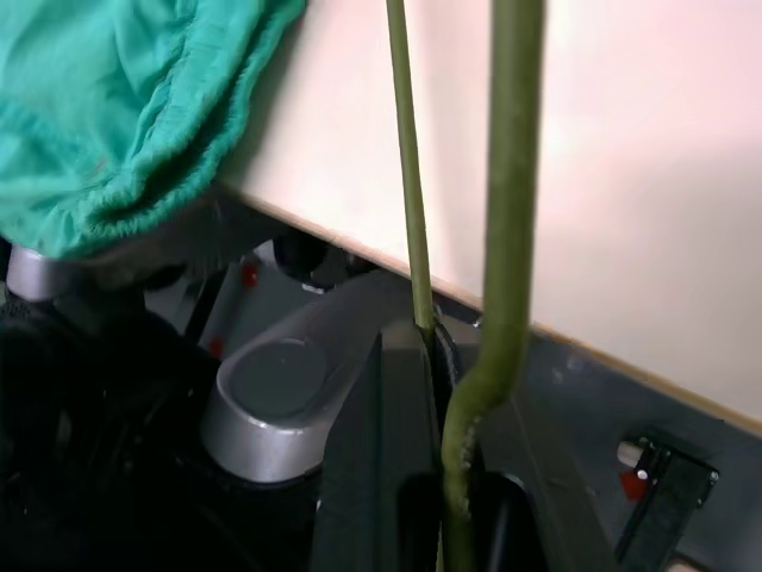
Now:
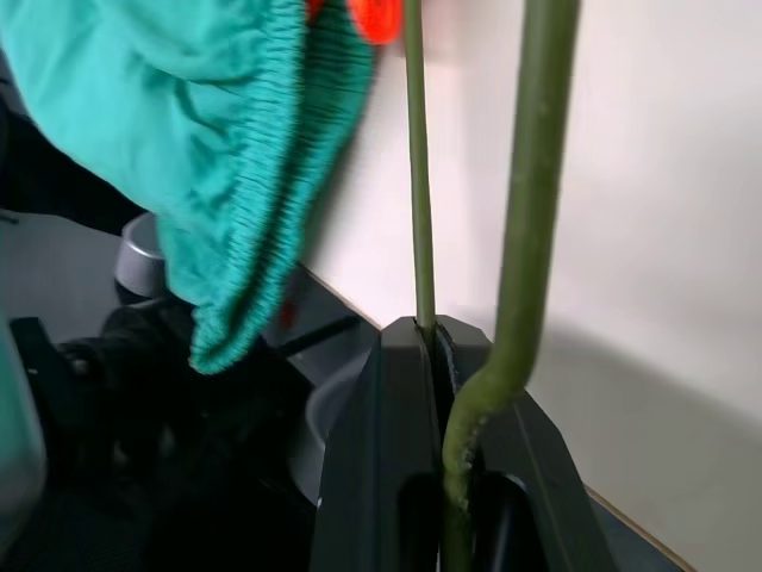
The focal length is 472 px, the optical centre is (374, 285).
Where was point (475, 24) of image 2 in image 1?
out of view
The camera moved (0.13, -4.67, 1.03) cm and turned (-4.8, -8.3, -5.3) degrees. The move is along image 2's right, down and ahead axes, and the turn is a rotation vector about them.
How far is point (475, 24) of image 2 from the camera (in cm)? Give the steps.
Same point in image 1: out of view, so can't triangulate
Depth by eye ~ 12.1 cm
